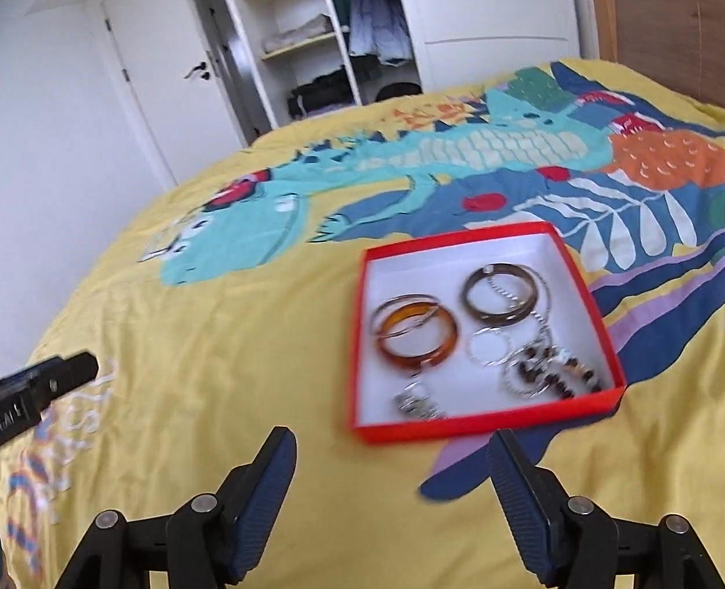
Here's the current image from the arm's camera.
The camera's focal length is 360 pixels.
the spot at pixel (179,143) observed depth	75.8 in.
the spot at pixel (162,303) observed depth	20.8 in.
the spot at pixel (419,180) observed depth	22.0 in.
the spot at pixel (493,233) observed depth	14.0 in.
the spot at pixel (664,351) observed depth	8.7 in.
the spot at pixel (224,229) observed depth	26.0 in.
